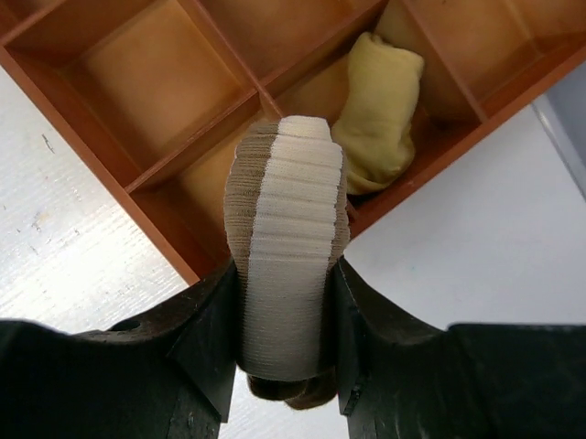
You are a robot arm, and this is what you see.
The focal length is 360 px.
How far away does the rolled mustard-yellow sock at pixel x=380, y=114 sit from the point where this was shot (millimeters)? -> 188 millimeters
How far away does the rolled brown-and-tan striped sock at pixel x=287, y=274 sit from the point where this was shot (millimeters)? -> 119 millimeters
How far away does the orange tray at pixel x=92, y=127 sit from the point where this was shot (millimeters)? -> 196 millimeters
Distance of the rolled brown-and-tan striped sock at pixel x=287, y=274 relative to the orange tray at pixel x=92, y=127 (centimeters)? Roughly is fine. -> 15 centimeters
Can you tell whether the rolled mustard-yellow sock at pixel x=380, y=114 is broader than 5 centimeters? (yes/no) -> no
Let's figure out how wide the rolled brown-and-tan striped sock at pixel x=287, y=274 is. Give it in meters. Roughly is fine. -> 0.04 meters
